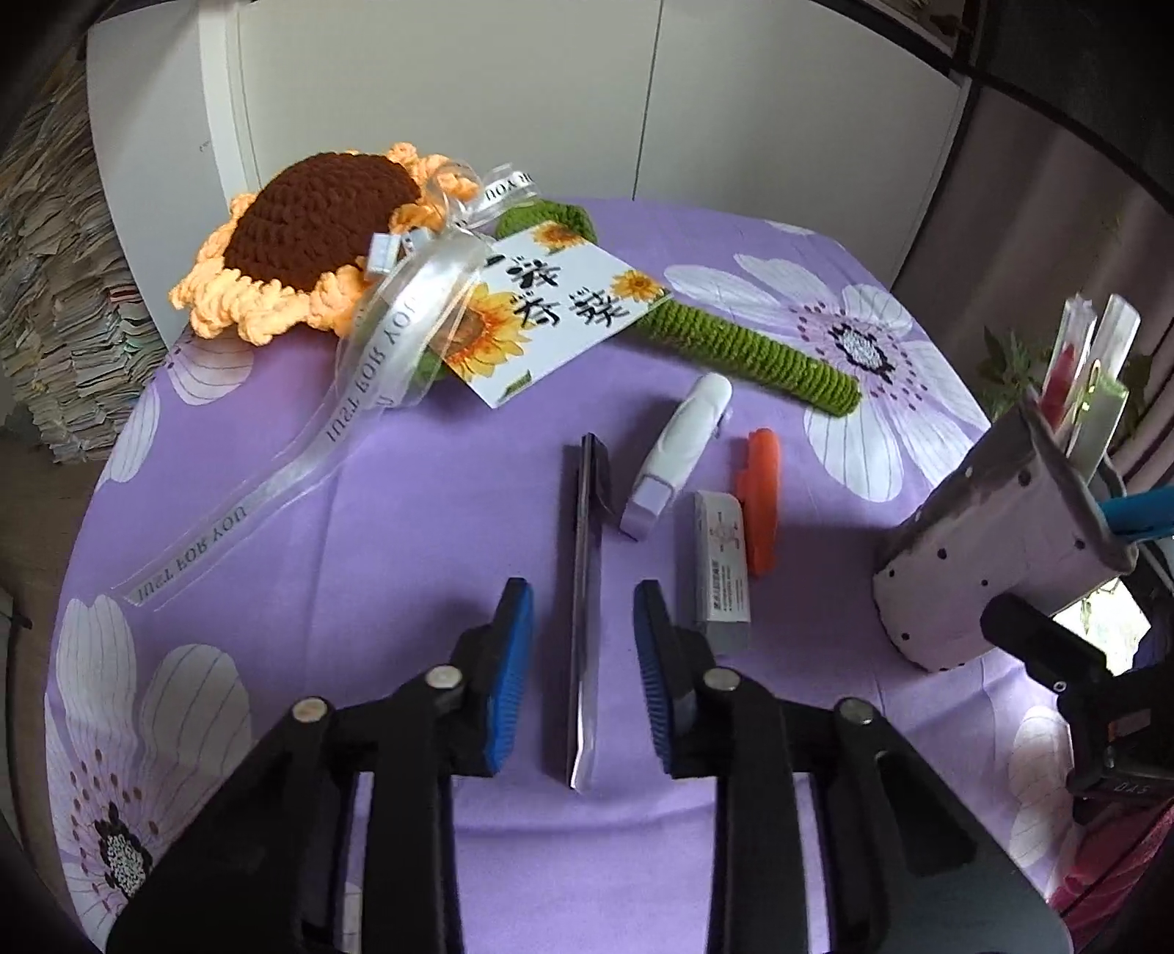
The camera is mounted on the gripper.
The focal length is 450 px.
Q1. Could you tell me the width of the frosted white pen near (679, 448) (mm)?
A1. Approx. 16 millimeters

Q2. Can you see whether the crochet sunflower or the pen holder is farther from the camera?
A2. The crochet sunflower

